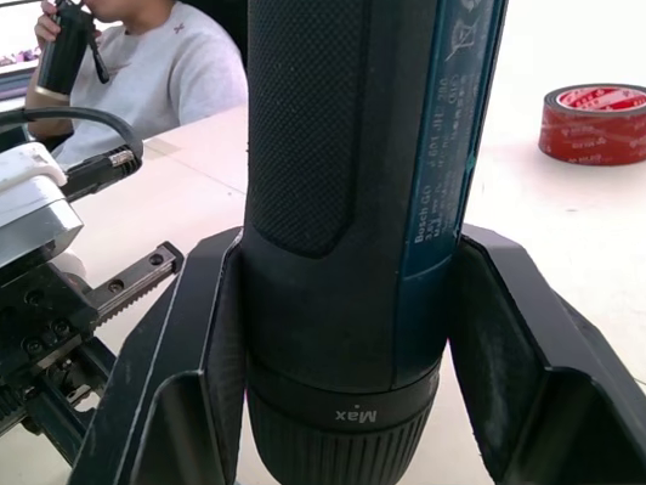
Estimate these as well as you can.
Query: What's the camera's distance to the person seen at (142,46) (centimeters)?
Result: 85.9 cm.
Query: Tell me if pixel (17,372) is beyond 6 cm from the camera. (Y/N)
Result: Y.
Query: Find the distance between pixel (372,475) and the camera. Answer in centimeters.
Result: 9.1 cm.
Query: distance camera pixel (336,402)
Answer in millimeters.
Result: 82 mm.
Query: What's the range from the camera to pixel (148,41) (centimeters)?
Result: 85.8 cm.
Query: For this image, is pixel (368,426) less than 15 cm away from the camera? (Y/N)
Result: Y.
